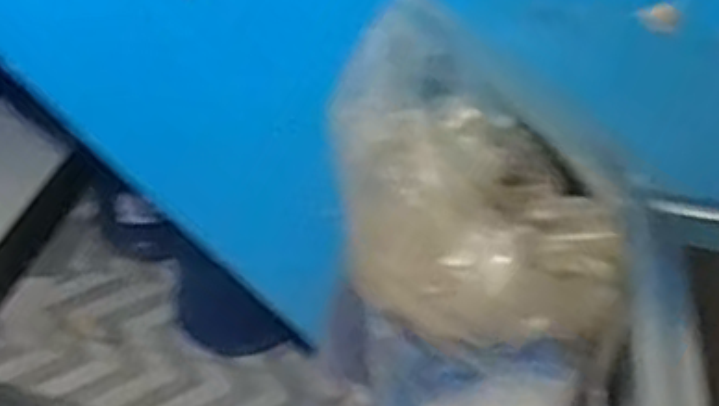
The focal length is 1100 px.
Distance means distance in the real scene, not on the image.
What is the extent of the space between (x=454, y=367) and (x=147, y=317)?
35.64 inches

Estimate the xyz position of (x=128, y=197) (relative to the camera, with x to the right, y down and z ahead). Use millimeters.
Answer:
(-490, -12, 2338)

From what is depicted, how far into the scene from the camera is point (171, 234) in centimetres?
232.8

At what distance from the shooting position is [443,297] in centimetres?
139.5

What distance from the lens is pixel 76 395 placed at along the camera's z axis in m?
2.044

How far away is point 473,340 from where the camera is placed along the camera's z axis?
4.670 ft

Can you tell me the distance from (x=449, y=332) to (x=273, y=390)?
0.714m

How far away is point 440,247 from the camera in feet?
4.659

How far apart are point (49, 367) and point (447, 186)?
3.438ft

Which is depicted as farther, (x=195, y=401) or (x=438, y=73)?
(x=195, y=401)

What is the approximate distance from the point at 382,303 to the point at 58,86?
0.714m

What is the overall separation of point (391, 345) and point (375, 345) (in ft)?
0.108

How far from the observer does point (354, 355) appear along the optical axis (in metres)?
1.574

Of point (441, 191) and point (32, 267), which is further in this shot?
point (32, 267)

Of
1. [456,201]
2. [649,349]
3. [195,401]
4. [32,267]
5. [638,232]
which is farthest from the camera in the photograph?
[32,267]

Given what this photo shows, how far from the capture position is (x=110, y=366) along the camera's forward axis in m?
2.091

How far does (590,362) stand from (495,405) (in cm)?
14.3

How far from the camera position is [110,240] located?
7.584 ft

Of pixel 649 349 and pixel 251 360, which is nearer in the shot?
pixel 649 349

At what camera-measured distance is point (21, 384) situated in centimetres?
206.5

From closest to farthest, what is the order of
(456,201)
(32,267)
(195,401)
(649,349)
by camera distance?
(649,349)
(456,201)
(195,401)
(32,267)

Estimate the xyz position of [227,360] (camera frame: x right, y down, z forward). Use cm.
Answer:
(-25.2, 29.9, 207.5)

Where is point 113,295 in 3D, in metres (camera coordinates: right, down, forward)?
(-0.502, 0.189, 2.238)
